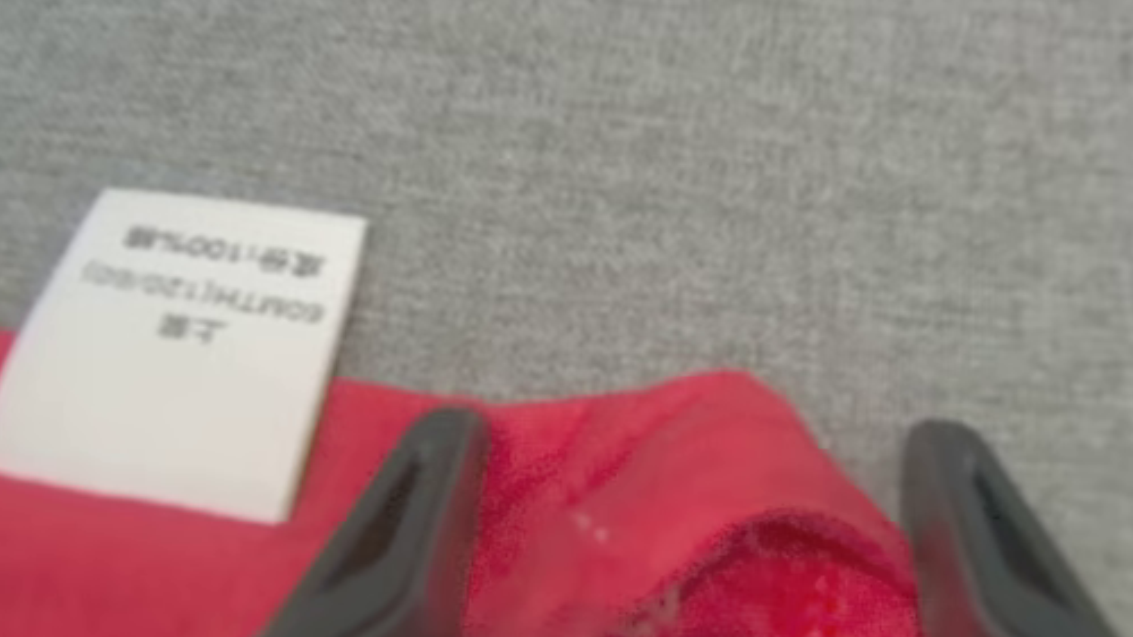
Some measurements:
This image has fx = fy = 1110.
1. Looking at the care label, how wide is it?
About 29 millimetres.
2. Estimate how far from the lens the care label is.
About 99 millimetres.
